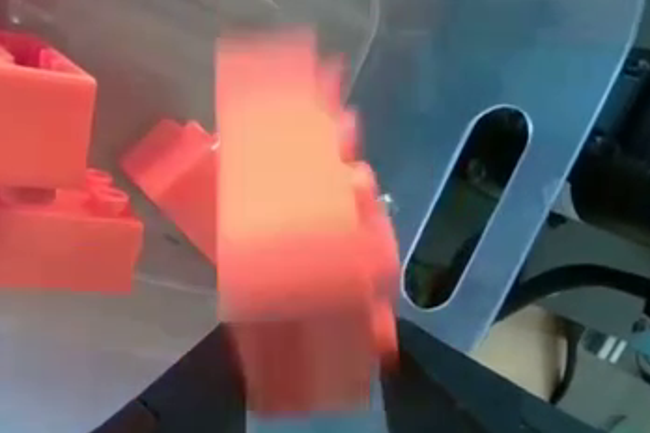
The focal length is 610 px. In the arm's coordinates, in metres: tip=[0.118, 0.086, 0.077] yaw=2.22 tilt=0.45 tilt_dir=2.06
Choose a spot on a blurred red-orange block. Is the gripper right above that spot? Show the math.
Blurred red-orange block: at (296, 258)
Spot straight below the gripper: (318, 343)
Error right in the picture ≈ -0.008 m
Error up in the picture ≈ 0.021 m
Picture right, in the arm's axes = (cos(yaw), sin(yaw)) = (cos(2.22), sin(2.22)) = (-0.605, 0.797)
Picture up, in the arm's axes = (-sin(yaw), cos(yaw)) = (-0.797, -0.605)
Move = error right × picture right + error up × picture up = -0.008 × (-0.605, 0.797) + 0.021 × (-0.797, -0.605) = (-0.012, -0.019) m
Target = tip + move = (0.118, 0.086) + (-0.012, -0.019) = (0.106, 0.067) m
Distance to move = √((-0.012)² + (-0.019)²) = 0.022 m
Lined up (within 0.02 m)? 0.022 ≥ 0.02, so no
